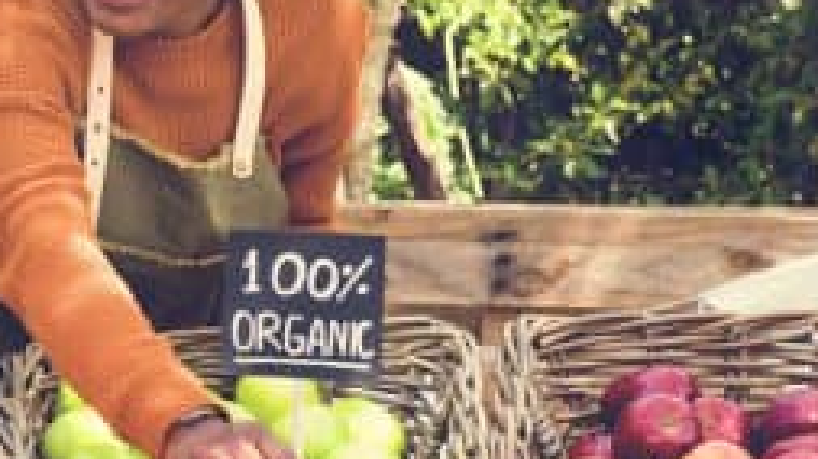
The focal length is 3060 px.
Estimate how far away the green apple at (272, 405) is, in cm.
393.2
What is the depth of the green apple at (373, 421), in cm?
383.8
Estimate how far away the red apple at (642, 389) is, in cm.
399.2
